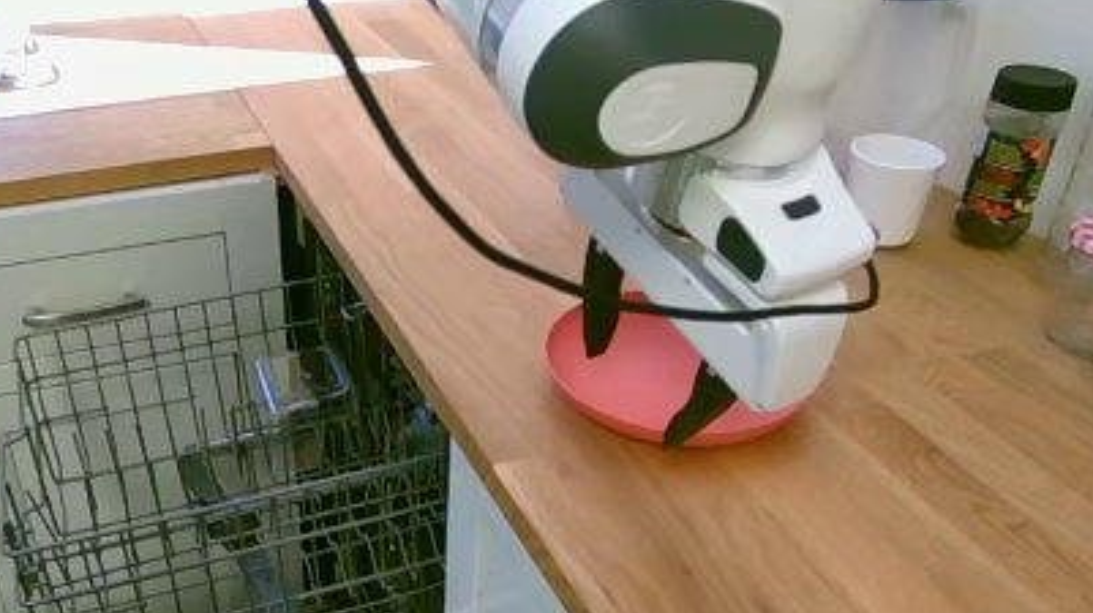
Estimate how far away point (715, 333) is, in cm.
56.6
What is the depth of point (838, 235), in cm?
50.4
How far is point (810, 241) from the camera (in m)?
0.50
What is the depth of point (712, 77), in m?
0.43
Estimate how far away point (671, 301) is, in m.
0.59
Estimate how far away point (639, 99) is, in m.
0.43
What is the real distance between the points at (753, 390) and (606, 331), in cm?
15.5
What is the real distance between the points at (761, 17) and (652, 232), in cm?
17.6
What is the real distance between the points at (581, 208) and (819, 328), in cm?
17.6
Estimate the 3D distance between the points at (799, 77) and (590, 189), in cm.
18.1
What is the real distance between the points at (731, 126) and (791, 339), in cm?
12.0
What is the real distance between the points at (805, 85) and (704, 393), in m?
0.20
